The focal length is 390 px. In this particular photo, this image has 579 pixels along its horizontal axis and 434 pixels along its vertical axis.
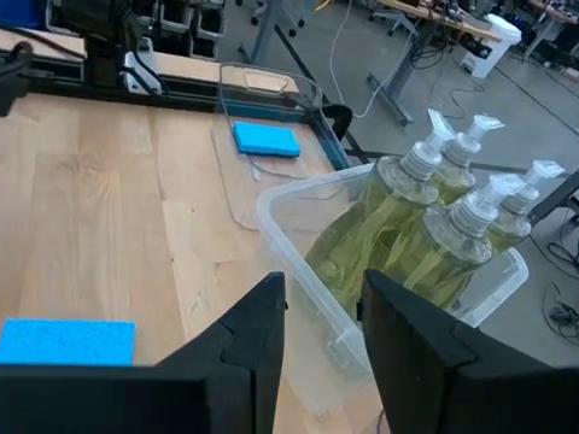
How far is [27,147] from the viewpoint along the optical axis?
1.541 ft

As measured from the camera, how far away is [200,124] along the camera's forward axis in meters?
0.629

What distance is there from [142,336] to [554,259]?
8.771 ft

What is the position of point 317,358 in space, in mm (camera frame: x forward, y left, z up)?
(341, -25, -125)

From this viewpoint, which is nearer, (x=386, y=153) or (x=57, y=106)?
(x=57, y=106)

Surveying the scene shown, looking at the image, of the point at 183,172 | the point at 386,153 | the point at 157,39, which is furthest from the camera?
the point at 386,153

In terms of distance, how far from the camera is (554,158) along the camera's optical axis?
3649 millimetres

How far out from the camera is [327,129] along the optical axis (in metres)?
0.705

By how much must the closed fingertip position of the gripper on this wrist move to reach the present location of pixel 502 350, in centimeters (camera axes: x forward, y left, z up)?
(-4.6, -2.6, -0.3)

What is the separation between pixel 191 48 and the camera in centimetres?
221.9

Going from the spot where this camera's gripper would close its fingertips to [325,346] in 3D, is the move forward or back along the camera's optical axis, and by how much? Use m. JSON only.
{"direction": "forward", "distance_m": 0.213}

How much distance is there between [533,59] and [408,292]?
726.5 centimetres

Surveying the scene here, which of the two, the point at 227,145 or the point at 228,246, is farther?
the point at 227,145

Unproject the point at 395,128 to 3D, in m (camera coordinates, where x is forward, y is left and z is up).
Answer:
(2.942, -0.794, 0.669)

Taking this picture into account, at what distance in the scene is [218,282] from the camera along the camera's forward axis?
0.437m

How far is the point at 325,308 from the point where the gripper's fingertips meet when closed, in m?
0.179

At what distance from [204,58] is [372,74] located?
1730mm

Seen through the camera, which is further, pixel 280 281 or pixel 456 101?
pixel 456 101

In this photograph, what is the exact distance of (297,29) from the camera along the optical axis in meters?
3.568

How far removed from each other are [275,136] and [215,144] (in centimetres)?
10.2

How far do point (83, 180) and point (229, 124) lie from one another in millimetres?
249

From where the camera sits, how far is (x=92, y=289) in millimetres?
378

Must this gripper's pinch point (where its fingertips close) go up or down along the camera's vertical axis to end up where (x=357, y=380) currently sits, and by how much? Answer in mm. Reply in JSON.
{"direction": "down", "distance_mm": 112}

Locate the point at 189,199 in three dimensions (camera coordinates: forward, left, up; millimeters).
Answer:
(507, 131, 23)

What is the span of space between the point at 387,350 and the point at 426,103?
148.94 inches

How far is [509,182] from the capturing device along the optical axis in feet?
0.941

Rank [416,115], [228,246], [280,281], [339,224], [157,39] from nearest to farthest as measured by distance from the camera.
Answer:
[280,281] < [339,224] < [228,246] < [157,39] < [416,115]
